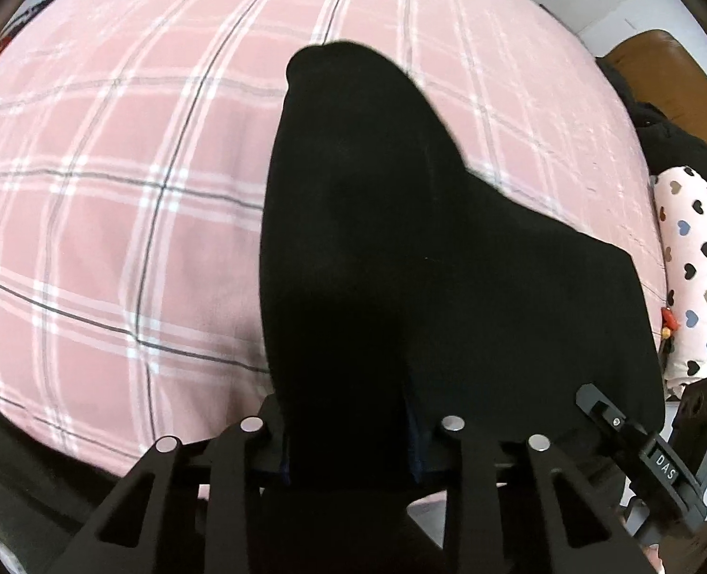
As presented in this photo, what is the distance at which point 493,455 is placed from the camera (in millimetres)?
64

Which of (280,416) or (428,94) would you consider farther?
(428,94)

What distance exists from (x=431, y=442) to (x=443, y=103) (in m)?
0.223

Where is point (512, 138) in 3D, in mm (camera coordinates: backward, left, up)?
(-210, -140, 133)

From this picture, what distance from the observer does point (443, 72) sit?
200 mm

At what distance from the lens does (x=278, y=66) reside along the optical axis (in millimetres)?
150

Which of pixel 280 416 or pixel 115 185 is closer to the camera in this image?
pixel 280 416

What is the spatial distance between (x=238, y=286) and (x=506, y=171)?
0.675 feet

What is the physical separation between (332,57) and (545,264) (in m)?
0.210

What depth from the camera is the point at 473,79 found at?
0.701 ft

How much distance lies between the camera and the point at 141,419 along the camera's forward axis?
4.05 inches

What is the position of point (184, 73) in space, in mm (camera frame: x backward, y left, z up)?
(-129, 108, 139)

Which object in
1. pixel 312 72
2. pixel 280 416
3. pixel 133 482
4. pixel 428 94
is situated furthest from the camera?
pixel 428 94

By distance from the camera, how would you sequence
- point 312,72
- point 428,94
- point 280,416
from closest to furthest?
1. point 280,416
2. point 312,72
3. point 428,94

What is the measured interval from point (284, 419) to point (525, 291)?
16.7cm

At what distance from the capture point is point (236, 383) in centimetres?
12.1

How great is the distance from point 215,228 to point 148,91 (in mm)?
116

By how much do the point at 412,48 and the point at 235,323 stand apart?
26.1 cm

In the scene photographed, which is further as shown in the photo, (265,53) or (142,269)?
(265,53)

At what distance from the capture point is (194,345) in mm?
116

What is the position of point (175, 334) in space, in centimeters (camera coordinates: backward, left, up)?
(-11.4, 8.0, -2.1)

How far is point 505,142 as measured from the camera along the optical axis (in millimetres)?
205

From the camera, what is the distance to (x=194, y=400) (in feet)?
0.371
